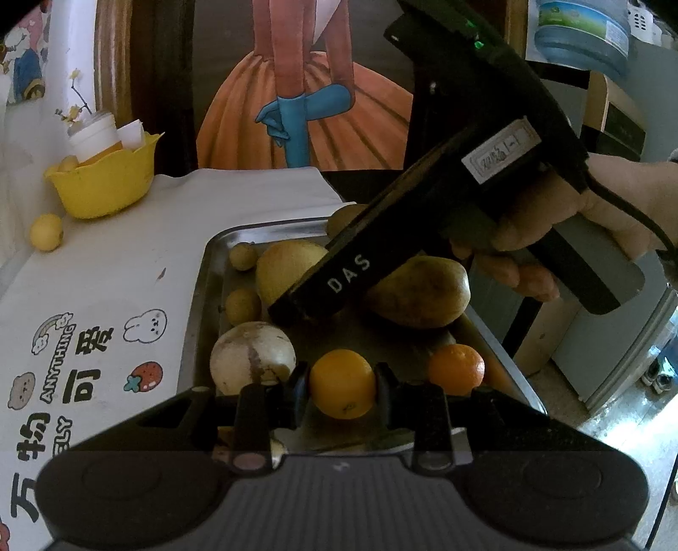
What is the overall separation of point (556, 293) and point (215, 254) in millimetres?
282

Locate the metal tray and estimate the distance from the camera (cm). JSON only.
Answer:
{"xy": [211, 271], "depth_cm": 26.2}

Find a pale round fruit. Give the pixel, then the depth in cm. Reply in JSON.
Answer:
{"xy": [252, 358], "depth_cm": 15.3}

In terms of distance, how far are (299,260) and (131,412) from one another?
15.0cm

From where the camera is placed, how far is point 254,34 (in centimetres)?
54.4

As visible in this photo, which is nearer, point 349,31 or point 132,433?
point 132,433

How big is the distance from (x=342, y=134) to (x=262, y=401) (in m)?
0.838

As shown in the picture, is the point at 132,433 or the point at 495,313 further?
the point at 495,313

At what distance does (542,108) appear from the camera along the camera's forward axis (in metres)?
0.065

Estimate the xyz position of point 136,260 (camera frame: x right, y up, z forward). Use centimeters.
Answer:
(-22.5, 3.6, 29.0)

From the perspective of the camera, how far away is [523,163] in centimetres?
9.3

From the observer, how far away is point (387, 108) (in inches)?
30.32

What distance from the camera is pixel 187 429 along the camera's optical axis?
69mm

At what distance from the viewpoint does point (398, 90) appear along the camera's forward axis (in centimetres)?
74.2

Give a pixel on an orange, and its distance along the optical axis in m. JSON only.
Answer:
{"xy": [342, 388], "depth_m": 0.126}

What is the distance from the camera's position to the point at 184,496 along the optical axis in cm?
4.4

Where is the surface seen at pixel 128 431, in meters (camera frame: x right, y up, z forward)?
(-0.055, -0.035, 0.061)

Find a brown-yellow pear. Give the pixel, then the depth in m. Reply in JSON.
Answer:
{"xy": [424, 293], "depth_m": 0.195}

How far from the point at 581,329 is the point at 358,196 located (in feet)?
2.867

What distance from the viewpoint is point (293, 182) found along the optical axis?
0.489 meters

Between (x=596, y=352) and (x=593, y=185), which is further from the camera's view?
(x=596, y=352)
